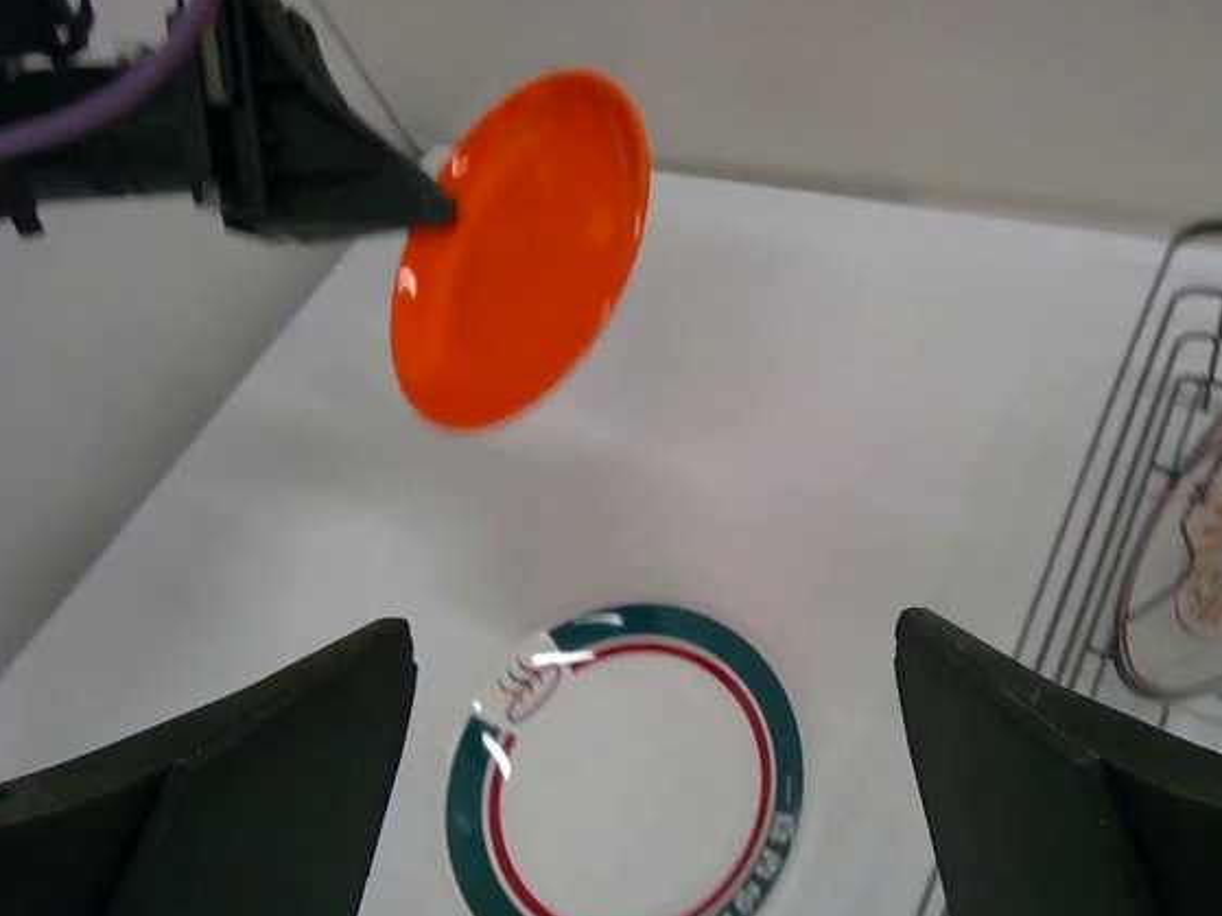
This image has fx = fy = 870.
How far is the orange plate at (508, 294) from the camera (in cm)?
34.3
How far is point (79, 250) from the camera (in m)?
0.644
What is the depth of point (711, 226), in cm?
65.9
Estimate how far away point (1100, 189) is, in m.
0.535
